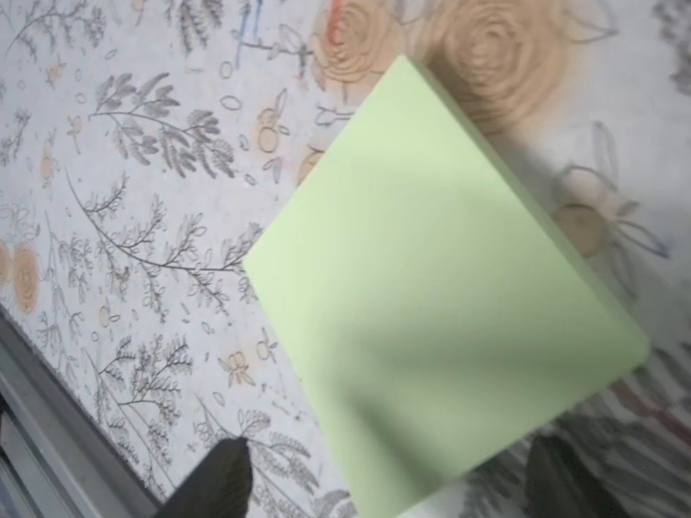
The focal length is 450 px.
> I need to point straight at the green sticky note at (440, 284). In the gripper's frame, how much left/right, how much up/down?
right by 10 mm and up by 31 mm
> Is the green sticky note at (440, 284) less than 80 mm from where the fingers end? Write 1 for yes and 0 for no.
1
